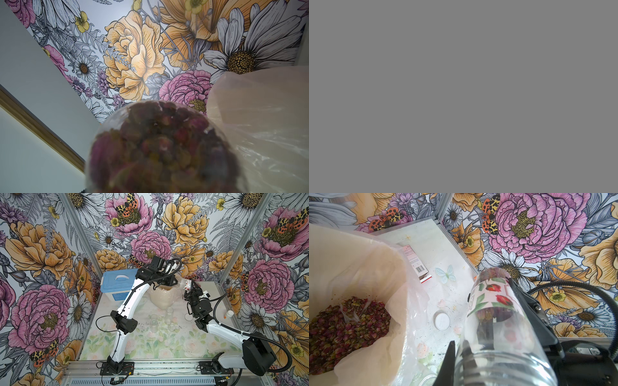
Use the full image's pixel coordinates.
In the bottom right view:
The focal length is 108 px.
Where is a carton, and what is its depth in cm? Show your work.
Pixel: (415, 262)
Endpoints: (406, 245), (423, 275)
Apparent span = sqrt((423 - 406)^2 + (275 - 245)^2) = 34 px
Real span: about 13.3 cm
Depth = focal length * real span / apparent span = 108 * 13.3 / 34 = 42.2 cm
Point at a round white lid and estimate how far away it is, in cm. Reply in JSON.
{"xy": [442, 322], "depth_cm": 44.8}
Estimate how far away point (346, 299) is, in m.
0.29
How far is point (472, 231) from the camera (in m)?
0.62
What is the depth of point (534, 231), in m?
0.47
